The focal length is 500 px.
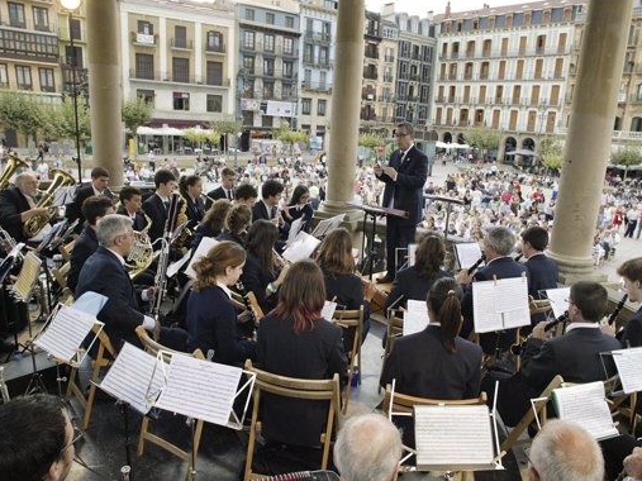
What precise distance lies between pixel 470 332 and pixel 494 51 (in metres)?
57.6

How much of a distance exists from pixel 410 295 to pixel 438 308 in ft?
4.68

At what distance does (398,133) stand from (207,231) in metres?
2.68

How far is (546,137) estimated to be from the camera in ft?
164

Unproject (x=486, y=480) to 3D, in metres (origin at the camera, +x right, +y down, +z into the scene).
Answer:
(1.20, 1.74, 3.55)

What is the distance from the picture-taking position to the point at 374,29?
57.1 m

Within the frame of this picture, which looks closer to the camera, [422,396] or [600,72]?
[422,396]

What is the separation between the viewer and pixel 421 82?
63.8 metres

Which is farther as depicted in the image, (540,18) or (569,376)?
(540,18)

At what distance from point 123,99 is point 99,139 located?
3093 cm

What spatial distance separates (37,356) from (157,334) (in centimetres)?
145

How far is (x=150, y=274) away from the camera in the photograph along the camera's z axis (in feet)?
21.1

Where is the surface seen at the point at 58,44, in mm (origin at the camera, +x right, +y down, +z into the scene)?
(-20744, -15542, 41472)

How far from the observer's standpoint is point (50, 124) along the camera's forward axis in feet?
104

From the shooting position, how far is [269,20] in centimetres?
4970

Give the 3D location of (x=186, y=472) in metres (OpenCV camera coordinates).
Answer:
(-0.93, 1.62, 3.56)

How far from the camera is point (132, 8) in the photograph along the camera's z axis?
4109 cm

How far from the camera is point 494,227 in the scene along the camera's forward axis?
4.91 metres

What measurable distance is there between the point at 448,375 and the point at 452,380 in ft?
0.15

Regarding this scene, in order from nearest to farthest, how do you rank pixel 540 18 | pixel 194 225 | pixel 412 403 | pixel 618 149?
pixel 412 403 < pixel 194 225 < pixel 618 149 < pixel 540 18

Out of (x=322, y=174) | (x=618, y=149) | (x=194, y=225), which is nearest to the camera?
(x=194, y=225)

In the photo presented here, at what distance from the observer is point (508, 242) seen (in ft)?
15.1
